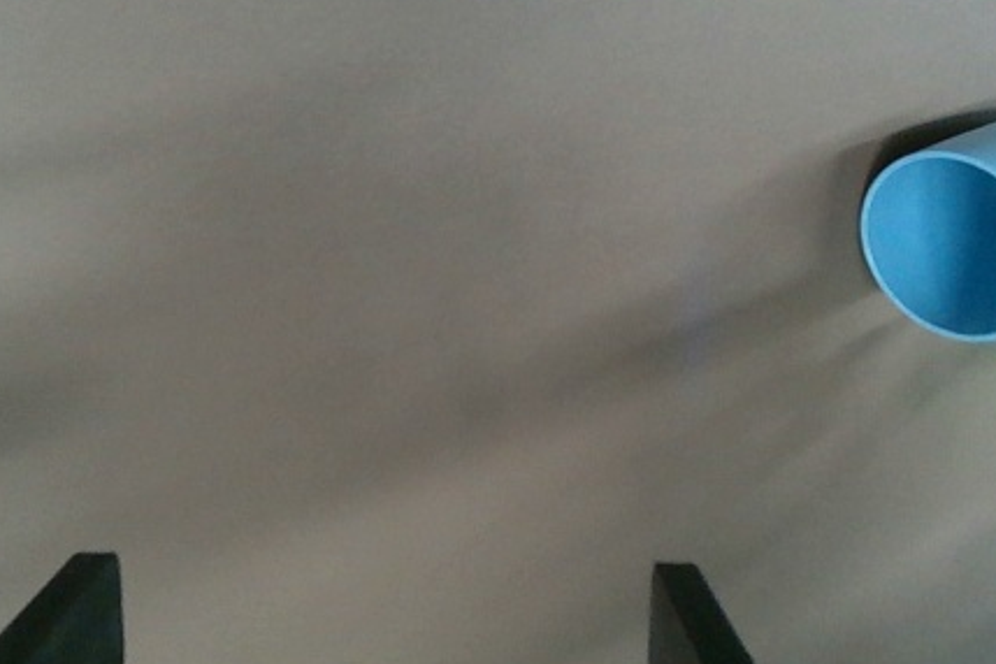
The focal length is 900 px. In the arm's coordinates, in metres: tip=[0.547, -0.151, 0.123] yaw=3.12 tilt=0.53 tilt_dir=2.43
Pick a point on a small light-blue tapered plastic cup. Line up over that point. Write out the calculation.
Small light-blue tapered plastic cup: at (990, 221)
Spot straight below the gripper: (229, 323)
Error right in the image ~ 0.323 m
Error up in the image ~ -0.018 m, ignoring height (the point only appears above the landing spot because of the viewpoint)
Image right, in the arm's axes = (cos(yaw), sin(yaw)) = (cos(3.12), sin(3.12)) = (-1.000, 0.022)
Image up, in the arm's axes = (-sin(yaw), cos(yaw)) = (-0.022, -1.000)
Move = error right * image right + error up * image up = 0.323 * (-1.000, 0.022) + (-0.018) * (-0.022, -1.000) = (-0.323, 0.025) m
New position = tip + move = (0.547, -0.151) + (-0.323, 0.025) = (0.224, -0.126) m
Length of the move = sqrt((-0.323)**2 + 0.025**2) = 0.324 m
Already lined up (within 0.02 m)? 0.324 >= 0.02, so no
